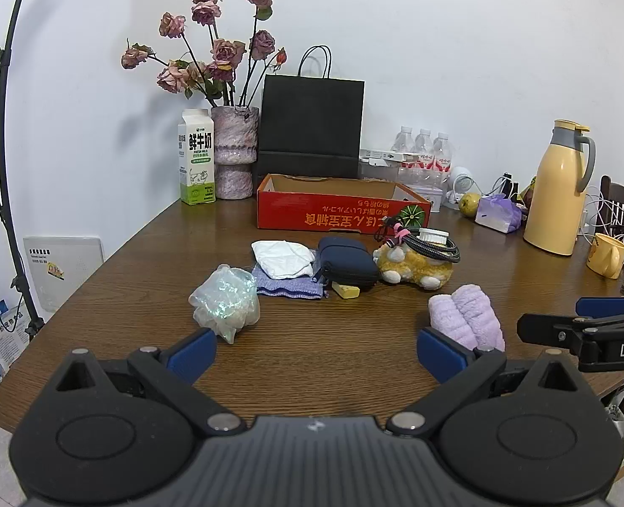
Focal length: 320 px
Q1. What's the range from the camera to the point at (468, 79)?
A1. 79.8 cm.

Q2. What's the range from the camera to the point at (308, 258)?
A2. 42.3 cm.

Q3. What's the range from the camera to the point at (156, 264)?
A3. 41.2 cm.

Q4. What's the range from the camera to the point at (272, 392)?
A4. 22.3 cm.

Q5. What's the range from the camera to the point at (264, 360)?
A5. 25.5 cm.

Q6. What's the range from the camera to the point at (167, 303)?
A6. 32.3 cm.

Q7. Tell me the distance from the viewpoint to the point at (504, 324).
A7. 31.6 cm.

